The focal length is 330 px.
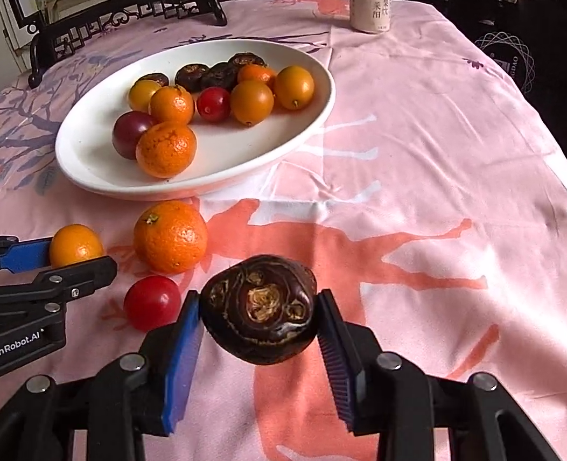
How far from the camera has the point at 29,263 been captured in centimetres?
15.9

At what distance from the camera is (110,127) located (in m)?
0.288

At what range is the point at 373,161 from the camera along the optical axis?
9.39 inches

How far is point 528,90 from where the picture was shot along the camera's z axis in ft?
3.096

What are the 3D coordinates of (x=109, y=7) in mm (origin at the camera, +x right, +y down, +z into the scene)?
(-316, -409, 445)

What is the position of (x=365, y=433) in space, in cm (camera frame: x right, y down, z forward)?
(2.1, 5.0, 6.9)

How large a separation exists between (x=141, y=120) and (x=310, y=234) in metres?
0.158

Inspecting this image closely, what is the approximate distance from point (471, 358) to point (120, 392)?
160mm

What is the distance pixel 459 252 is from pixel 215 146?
19.6 cm

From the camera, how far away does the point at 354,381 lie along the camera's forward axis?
0.076 metres

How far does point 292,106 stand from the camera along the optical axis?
0.867 ft

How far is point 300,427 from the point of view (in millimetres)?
135

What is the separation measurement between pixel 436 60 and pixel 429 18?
0.758 feet

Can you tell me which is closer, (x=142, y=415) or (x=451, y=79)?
(x=142, y=415)

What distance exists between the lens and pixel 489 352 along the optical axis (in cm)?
14.1

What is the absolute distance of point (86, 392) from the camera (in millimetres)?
68

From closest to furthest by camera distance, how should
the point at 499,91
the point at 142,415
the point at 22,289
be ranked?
the point at 142,415
the point at 22,289
the point at 499,91

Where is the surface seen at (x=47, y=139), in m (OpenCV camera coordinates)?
(-0.272, -0.103, 0.302)

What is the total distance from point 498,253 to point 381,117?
15.6 centimetres

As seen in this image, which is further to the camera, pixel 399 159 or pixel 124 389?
pixel 399 159

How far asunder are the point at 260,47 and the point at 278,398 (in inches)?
13.27

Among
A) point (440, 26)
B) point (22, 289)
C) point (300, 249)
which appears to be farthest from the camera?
point (440, 26)

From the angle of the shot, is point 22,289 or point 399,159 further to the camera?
point 399,159
